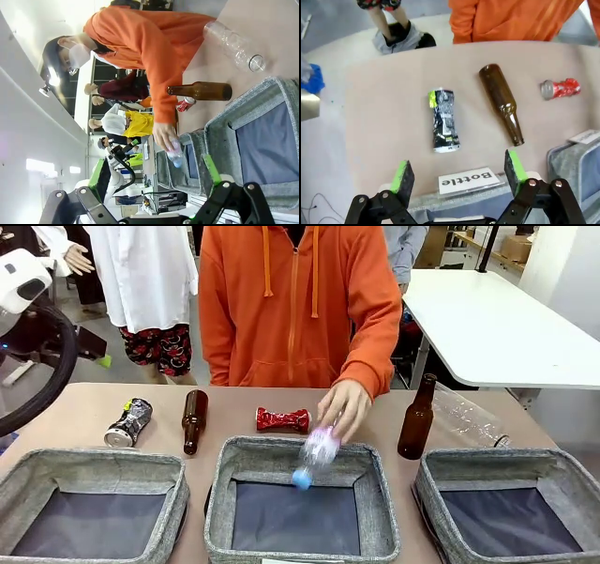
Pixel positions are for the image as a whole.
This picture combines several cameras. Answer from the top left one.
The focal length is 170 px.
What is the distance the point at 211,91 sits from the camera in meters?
0.447

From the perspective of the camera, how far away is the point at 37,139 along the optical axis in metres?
2.418

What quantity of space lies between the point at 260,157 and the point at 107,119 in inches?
94.88

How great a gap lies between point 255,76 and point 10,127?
8.485 ft

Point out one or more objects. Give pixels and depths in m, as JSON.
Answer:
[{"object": "Can basket", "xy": [219, 126], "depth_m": 0.458}, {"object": "red can", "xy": [186, 104], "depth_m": 0.735}]

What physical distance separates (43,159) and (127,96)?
1.861 meters

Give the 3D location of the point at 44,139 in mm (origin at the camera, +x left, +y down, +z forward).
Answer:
(1916, 440, 2666)

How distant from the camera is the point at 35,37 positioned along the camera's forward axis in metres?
2.800

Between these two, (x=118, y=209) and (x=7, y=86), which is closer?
(x=7, y=86)

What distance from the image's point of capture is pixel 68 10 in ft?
10.257

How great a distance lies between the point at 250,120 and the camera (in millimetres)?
371

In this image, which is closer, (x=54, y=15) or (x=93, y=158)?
(x=54, y=15)

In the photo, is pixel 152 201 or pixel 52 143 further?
pixel 52 143

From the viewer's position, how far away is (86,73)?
17.995 feet

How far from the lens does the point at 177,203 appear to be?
236.4cm

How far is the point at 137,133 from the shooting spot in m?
2.514

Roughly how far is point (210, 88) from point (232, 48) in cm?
12.8

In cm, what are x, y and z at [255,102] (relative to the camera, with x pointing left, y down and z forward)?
(-22.8, -2.7, 31.7)
